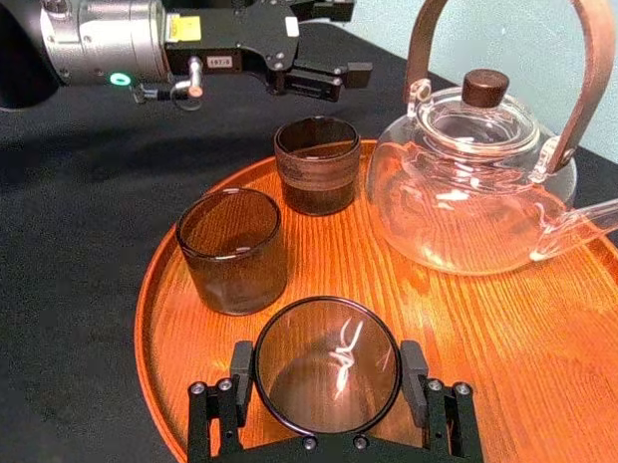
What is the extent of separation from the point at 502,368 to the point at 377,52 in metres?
0.56

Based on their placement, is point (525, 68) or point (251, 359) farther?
point (525, 68)

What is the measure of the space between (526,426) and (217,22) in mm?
335

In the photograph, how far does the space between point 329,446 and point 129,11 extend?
0.30 meters

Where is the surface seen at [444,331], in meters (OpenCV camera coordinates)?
(0.087, 0.064, 0.250)

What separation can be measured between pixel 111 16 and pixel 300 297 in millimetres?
237

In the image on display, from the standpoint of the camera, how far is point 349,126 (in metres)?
0.34

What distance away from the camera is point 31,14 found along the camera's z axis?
26.5 cm

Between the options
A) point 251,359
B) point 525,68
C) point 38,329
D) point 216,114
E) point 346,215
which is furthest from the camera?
point 216,114

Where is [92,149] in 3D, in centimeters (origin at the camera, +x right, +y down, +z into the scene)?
(-25.1, -9.5, 45.5)

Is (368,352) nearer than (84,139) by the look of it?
Yes

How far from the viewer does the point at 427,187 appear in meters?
0.26

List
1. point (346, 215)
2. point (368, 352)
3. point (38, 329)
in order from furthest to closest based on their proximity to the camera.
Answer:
1. point (346, 215)
2. point (38, 329)
3. point (368, 352)

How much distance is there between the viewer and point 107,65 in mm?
283

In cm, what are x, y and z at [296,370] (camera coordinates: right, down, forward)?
(-0.6, 7.2, 20.0)

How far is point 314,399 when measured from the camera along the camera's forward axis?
0.19m

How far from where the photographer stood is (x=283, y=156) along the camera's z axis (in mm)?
312

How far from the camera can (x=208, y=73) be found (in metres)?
0.30

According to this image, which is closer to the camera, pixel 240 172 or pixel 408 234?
pixel 408 234

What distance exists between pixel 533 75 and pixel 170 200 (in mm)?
416

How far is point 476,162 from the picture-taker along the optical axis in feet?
0.80

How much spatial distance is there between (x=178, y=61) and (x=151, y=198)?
0.14m

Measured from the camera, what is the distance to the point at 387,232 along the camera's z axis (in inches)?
11.44
